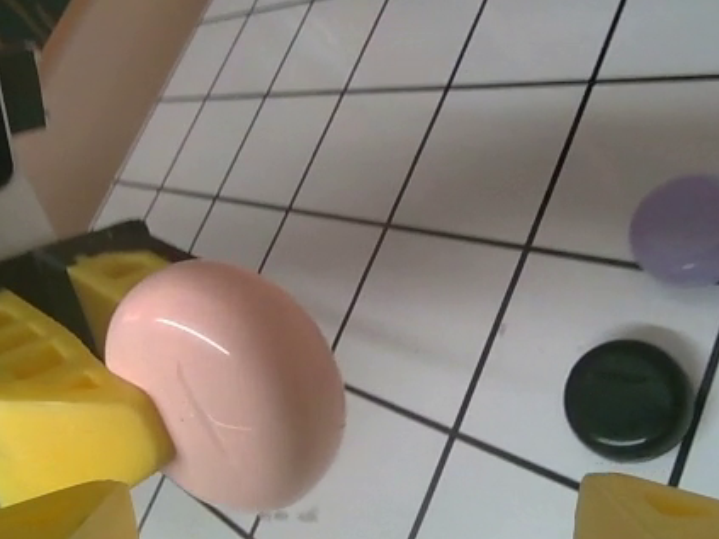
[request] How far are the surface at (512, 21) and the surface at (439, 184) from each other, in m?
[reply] 0.117
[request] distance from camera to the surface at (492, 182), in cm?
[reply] 37.9
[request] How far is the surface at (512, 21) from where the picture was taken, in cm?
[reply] 42.2
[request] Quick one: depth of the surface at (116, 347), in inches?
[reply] 4.7
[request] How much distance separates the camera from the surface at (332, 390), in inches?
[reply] 4.6
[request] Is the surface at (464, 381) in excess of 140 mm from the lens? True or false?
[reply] true
